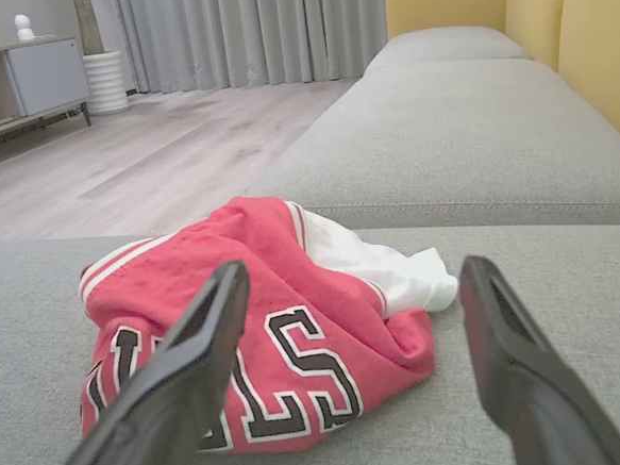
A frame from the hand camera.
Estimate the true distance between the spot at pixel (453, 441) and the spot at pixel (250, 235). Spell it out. fifteen centimetres
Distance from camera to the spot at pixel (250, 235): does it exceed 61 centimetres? no
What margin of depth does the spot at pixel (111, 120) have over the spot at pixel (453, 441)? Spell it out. two hundred ninety-seven centimetres
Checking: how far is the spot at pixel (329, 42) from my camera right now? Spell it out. three hundred sixty-three centimetres
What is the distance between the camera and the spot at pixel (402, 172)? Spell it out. sixty-seven centimetres
